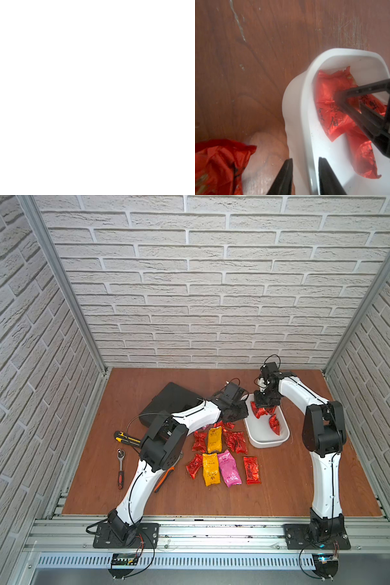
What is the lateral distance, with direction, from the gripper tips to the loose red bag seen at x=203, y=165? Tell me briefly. Something like 73 millimeters to the left.
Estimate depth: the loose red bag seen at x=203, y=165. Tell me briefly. 77 millimeters from the camera.
